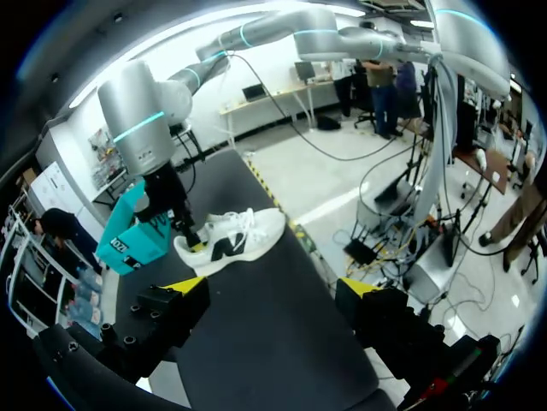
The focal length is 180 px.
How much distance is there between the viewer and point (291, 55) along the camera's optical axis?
245.2 centimetres

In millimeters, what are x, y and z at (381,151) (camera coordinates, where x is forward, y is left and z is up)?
(2013, -1451, 773)

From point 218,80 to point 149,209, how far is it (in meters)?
3.098

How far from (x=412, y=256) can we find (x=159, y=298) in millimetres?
1147

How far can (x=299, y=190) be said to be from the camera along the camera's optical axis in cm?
184.7

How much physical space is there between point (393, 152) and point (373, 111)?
2.917 feet

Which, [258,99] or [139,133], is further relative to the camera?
[258,99]

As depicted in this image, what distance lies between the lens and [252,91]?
2.477 m

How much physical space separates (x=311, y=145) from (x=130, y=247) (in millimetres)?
2397

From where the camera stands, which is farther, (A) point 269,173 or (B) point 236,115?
(B) point 236,115

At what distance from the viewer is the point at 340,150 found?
2231 mm

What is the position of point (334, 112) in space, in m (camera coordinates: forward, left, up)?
(3.384, -1.349, 2.128)

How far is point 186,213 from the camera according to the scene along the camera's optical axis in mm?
313

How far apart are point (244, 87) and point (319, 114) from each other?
5.624 feet

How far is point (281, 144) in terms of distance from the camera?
9.069ft

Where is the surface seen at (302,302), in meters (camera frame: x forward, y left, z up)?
(0.333, -0.062, -0.190)

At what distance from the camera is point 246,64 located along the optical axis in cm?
234.8

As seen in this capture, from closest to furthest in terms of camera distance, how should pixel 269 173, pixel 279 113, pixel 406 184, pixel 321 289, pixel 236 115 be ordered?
pixel 321 289
pixel 406 184
pixel 269 173
pixel 236 115
pixel 279 113

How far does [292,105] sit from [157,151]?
3.643 metres

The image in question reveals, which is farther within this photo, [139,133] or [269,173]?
[269,173]

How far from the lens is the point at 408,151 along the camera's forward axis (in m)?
1.866

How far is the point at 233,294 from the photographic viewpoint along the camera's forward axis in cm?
38.5

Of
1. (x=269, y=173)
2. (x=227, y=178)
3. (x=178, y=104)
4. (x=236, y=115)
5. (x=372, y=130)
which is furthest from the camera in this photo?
(x=236, y=115)
